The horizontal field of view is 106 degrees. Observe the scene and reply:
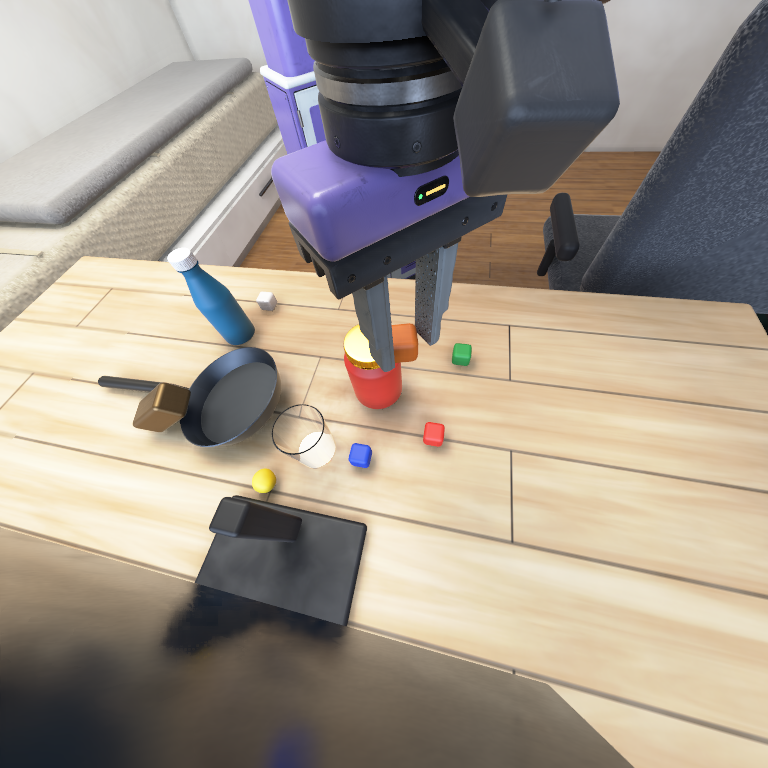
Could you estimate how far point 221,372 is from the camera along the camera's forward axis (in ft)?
1.688

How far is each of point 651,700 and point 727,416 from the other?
14.91 inches

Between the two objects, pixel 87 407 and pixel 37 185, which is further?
pixel 37 185

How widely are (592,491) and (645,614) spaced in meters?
0.130

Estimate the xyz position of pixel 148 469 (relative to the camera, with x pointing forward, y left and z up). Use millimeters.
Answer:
(450, 367, -133)

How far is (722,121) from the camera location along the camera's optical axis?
44.6 cm

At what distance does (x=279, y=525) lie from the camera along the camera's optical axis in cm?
31.7

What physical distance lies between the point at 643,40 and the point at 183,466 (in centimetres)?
320.9

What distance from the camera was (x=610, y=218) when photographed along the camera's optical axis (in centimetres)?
102.7

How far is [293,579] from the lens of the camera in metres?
0.351

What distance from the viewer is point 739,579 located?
327mm

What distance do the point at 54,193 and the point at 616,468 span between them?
6.345ft

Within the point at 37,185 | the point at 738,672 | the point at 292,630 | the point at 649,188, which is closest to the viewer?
the point at 292,630

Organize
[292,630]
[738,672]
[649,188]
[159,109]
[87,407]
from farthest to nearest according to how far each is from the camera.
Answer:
1. [159,109]
2. [649,188]
3. [87,407]
4. [738,672]
5. [292,630]

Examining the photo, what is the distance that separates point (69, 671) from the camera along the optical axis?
0.247 ft

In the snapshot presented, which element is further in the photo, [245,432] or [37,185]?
[37,185]

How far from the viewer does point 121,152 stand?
50.35 inches

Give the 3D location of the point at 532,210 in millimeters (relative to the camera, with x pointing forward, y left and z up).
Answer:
(1935, -996, 1163)

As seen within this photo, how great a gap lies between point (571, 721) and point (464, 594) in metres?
0.256

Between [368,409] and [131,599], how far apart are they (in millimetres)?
355

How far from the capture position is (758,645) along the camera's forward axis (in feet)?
0.983

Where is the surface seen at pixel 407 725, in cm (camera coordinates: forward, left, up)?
(8.6, -0.7, -10.2)

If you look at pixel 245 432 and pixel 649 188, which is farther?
pixel 649 188
